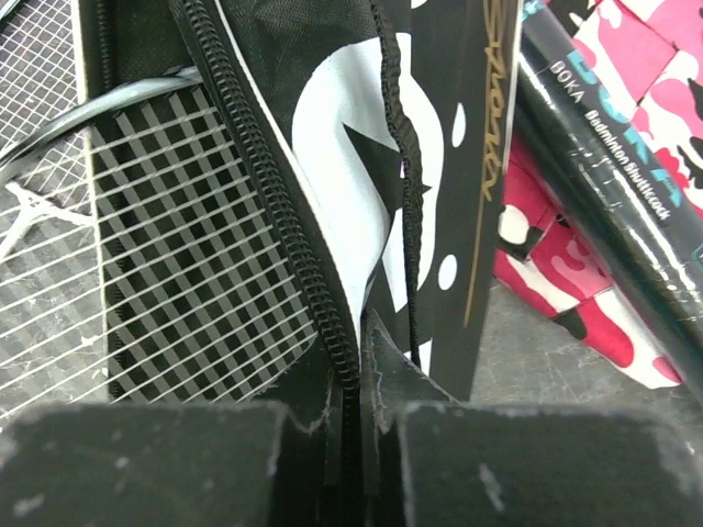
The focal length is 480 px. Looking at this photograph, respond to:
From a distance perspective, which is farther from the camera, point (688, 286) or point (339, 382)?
point (688, 286)

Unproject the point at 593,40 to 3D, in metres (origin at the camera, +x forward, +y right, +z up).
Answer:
(0.352, 0.182, 0.168)

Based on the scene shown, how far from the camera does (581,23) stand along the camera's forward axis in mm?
350

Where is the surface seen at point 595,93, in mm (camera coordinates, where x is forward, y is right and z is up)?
(280, 146, 101)

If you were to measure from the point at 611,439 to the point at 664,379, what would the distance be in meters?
0.370

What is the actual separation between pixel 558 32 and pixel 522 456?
0.316 m

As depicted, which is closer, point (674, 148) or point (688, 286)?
point (688, 286)

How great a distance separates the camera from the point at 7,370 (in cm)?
31.4

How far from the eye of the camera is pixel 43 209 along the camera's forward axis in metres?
0.325

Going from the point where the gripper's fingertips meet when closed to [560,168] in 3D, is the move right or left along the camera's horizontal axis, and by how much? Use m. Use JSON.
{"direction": "right", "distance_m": 0.129}

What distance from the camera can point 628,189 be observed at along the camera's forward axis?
0.280 metres

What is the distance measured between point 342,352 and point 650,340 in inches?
12.42

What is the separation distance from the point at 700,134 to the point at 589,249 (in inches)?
5.79

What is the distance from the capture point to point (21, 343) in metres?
0.318

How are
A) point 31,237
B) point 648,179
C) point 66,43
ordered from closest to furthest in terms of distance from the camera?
1. point 648,179
2. point 31,237
3. point 66,43

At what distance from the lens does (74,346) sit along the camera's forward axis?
0.321 m

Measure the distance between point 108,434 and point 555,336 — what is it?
0.373 m

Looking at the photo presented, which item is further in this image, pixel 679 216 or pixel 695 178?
pixel 695 178

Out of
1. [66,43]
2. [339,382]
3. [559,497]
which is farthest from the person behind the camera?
[66,43]

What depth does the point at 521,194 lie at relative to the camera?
1.116ft

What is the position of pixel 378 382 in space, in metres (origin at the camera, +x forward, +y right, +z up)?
(0.088, 0.005, -0.022)

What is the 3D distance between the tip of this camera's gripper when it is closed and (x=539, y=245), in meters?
0.241

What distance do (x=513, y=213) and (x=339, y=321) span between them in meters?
0.276

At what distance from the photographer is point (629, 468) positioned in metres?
0.031

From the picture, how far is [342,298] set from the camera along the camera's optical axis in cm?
9.7

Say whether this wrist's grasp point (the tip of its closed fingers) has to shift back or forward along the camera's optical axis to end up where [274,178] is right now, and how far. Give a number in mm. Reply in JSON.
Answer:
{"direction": "back", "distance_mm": 56}

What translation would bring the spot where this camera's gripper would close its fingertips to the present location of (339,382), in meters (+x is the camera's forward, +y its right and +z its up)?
(-0.058, -0.003, -0.006)
